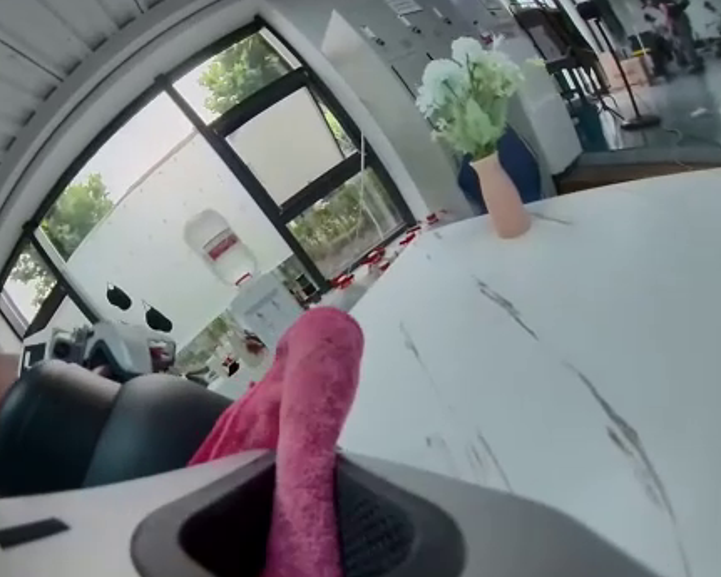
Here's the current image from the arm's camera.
Along the camera's viewing axis, the point at (442, 402) is 0.22 m out.
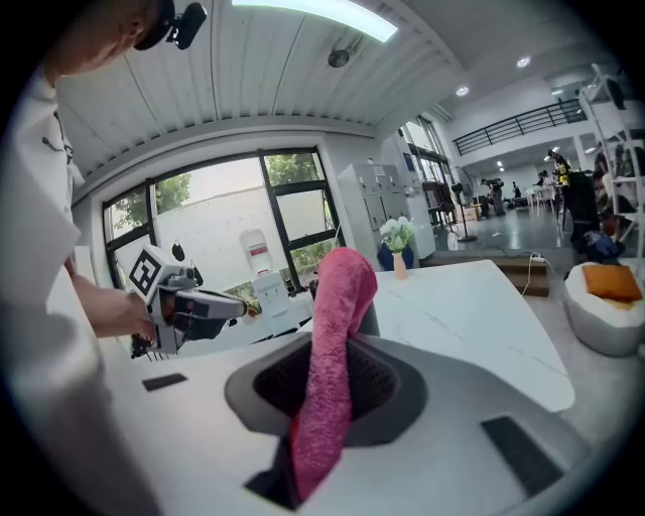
Along the camera's viewing axis, the point at (293, 380) is 0.07 m out.
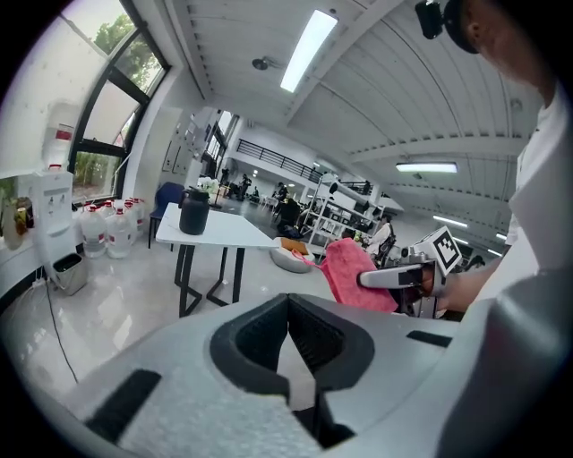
Along the camera's viewing axis, the point at (191, 204) is 0.55 m out.
